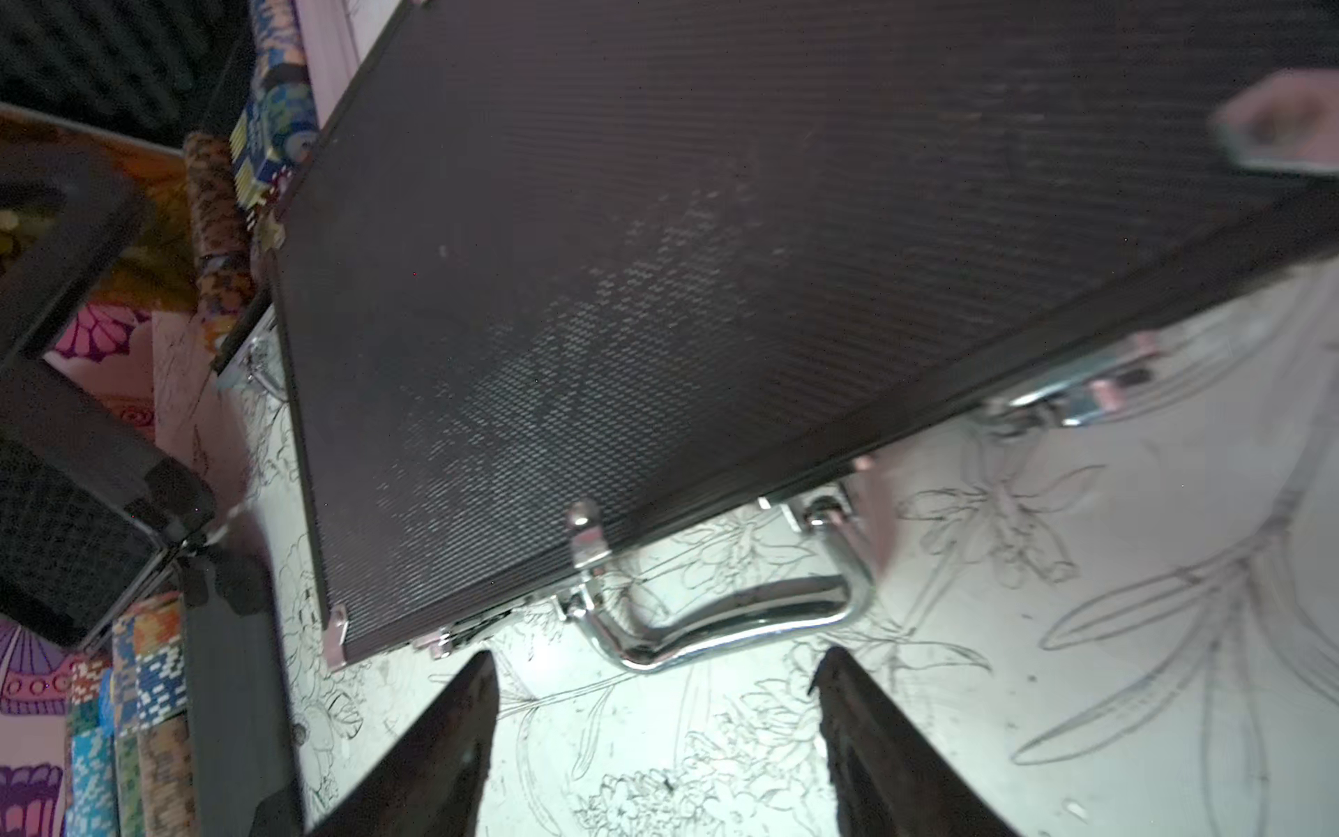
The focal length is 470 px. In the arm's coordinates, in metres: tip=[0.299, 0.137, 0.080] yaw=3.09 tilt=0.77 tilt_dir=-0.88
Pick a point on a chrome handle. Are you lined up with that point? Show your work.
Chrome handle: at (750, 617)
Where the gripper would land if it went straight down: (779, 589)
Error right in the image ≈ -0.010 m
Error up in the image ≈ -0.010 m
Image right, in the arm's axes = (cos(yaw), sin(yaw)) = (cos(3.09), sin(3.09)) = (-0.999, 0.052)
Image up, in the arm's axes = (-sin(yaw), cos(yaw)) = (-0.052, -0.999)
Move = error right × image right + error up × image up = -0.010 × (-0.999, 0.052) + (-0.010) × (-0.052, -0.999) = (0.011, 0.009) m
Goal = tip + move = (0.299, 0.137) + (0.011, 0.009) = (0.310, 0.146) m
Length of the move = √(0.011² + 0.009²) = 0.014 m
Lined up (within 0.02 m)? 0.014 < 0.02, so yes
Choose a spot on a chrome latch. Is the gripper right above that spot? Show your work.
Chrome latch: at (1071, 396)
Where the gripper would land if it went straight down: (779, 589)
Error right in the image ≈ 0.070 m
Error up in the image ≈ 0.053 m
Image right, in the arm's axes = (cos(yaw), sin(yaw)) = (cos(3.09), sin(3.09)) = (-0.999, 0.052)
Image up, in the arm's axes = (-sin(yaw), cos(yaw)) = (-0.052, -0.999)
Move = error right × image right + error up × image up = 0.070 × (-0.999, 0.052) + 0.053 × (-0.052, -0.999) = (-0.073, -0.049) m
Goal = tip + move = (0.299, 0.137) + (-0.073, -0.049) = (0.226, 0.088) m
Length of the move = √((-0.073)² + (-0.049)²) = 0.088 m
Lined up (within 0.02 m)? 0.088 ≥ 0.02, so no
